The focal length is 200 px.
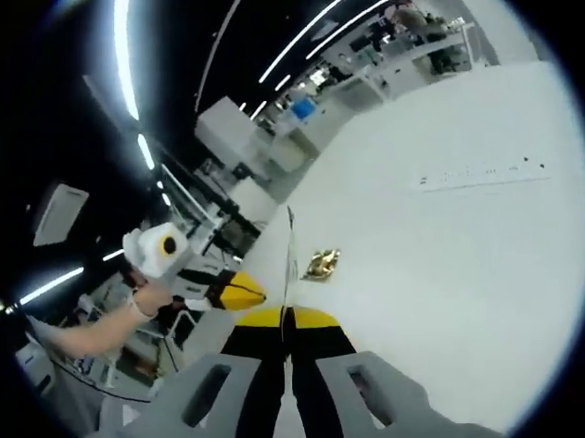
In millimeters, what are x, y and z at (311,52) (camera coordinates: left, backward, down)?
(-461, -3265, -3800)

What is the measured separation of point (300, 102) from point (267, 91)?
2.08 meters

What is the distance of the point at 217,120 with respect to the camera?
3.81 m

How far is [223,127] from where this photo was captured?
3854 mm

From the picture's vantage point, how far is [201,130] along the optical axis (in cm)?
387.7

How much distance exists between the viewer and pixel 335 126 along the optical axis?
7.117ft

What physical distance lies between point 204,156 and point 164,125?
4.570ft

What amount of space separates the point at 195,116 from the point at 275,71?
7.095 ft

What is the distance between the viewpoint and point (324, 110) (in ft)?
6.69

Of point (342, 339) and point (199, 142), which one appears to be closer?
point (342, 339)

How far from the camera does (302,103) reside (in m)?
2.57

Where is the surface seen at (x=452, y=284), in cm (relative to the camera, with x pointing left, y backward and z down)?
(-10.6, -9.2, 4.3)

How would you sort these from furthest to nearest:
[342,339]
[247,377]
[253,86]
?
[253,86] → [342,339] → [247,377]

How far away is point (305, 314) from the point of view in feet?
0.32

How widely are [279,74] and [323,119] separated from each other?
2719mm

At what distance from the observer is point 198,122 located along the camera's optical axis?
12.295 ft

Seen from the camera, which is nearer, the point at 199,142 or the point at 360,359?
the point at 360,359

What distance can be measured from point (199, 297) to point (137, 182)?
3.77 m

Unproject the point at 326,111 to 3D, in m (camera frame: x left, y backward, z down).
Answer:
(-0.401, -2.019, -1.248)

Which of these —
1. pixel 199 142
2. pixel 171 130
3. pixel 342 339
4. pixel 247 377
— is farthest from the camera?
pixel 199 142

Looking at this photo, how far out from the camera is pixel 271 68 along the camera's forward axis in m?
3.52

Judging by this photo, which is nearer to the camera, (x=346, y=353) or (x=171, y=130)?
(x=346, y=353)

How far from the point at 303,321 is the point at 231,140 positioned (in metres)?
4.44
